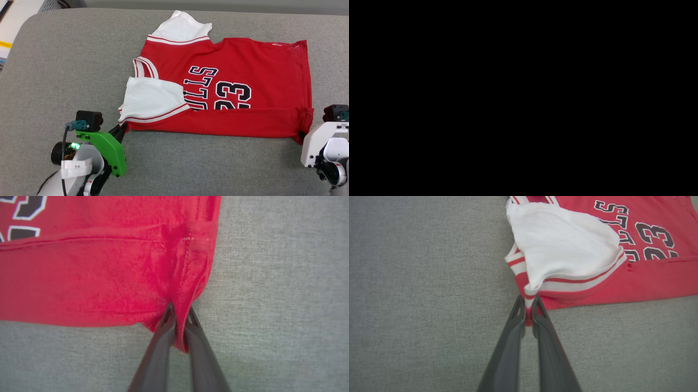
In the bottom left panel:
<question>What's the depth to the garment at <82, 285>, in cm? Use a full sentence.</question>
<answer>Seen from the camera, the garment at <82, 285> lies at a depth of 9.9 centimeters.</answer>
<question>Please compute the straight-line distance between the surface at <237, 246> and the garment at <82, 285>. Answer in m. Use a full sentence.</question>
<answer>The direct distance between the surface at <237, 246> and the garment at <82, 285> works out to 0.117 meters.</answer>
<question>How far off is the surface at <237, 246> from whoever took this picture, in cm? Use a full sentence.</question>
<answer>Looking through the camera, the surface at <237, 246> is about 9.3 centimeters away.</answer>
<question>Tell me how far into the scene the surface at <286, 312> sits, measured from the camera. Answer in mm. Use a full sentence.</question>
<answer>The range from the camera to the surface at <286, 312> is 91 millimeters.</answer>
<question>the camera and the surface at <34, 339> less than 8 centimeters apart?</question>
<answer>No</answer>
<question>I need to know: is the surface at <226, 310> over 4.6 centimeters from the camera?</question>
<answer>Yes</answer>
